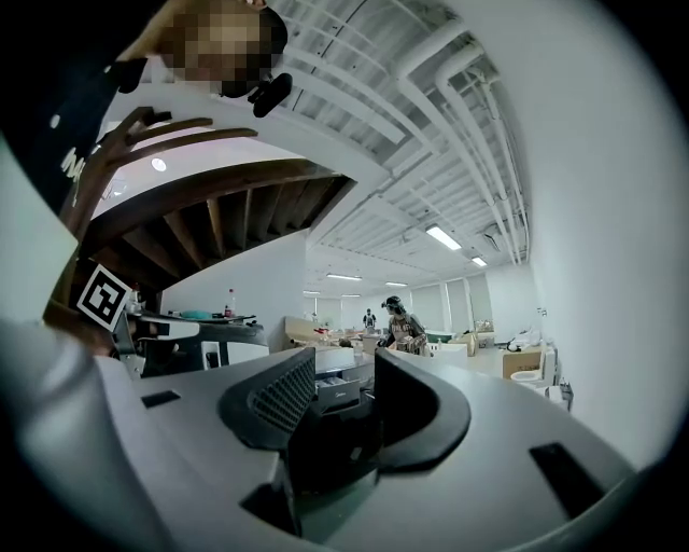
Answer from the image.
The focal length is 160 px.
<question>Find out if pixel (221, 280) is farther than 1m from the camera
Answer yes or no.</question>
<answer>yes</answer>
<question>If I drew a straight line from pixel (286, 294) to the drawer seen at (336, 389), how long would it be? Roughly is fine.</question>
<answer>approx. 1.7m</answer>
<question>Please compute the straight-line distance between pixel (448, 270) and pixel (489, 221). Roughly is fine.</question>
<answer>approx. 2.8m</answer>
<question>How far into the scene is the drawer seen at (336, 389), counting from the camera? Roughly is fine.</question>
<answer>approx. 0.6m</answer>
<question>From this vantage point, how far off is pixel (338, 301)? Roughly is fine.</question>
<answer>approx. 6.5m</answer>
